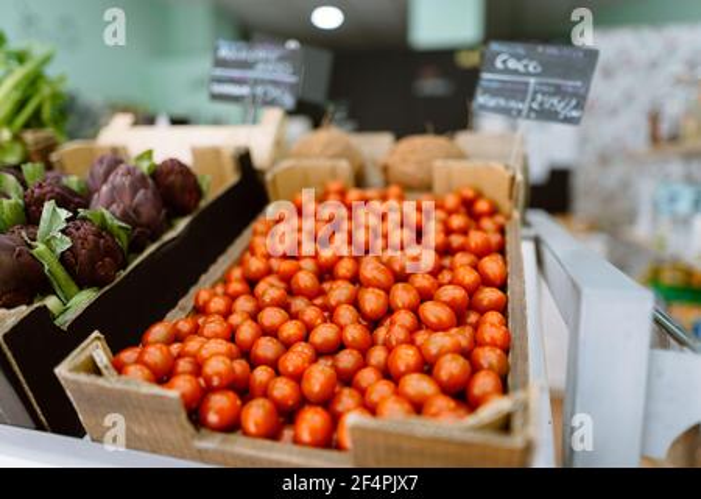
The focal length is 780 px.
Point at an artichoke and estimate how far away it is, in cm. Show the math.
Location: (133, 203)
Endpoints: (112, 172), (156, 237)
Size in pixels = √((156 - 112)² + (237 - 172)²) = 78 px
Physical size ≈ 7.5 cm
Distance from the camera = focal length · physical size / size in pixels = 780 · 7.5 / 78 = 75.0 cm
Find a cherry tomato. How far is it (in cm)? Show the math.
Location: (440, 346)
Endpoints: (421, 353), (458, 340)
Size in pixels = √((458 - 421)² + (353 - 340)²) = 39 px
Physical size ≈ 2.9 cm
Distance from the camera = focal length · physical size / size in pixels = 780 · 2.9 / 39 = 58.0 cm
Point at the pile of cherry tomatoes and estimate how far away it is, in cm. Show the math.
Location: (340, 332)
Endpoints: (122, 373), (505, 295)
Size in pixels = √((505 - 122)² + (373 - 295)²) = 391 px
Physical size ≈ 30.9 cm
Distance from the camera = focal length · physical size / size in pixels = 780 · 30.9 / 391 = 61.6 cm
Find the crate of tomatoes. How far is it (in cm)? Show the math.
Location: (337, 332)
Endpoints: (75, 403), (519, 281)
Size in pixels = √((519 - 75)² + (403 - 281)²) = 460 px
Physical size ≈ 35.9 cm
Distance from the camera = focal length · physical size / size in pixels = 780 · 35.9 / 460 = 60.9 cm
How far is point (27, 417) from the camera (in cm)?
57.1
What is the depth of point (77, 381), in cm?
53.2
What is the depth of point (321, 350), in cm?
61.4
